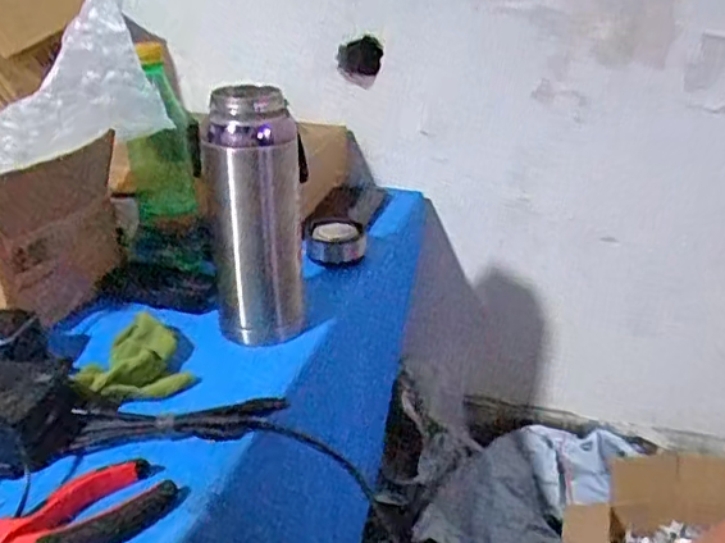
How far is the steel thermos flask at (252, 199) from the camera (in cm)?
64.1
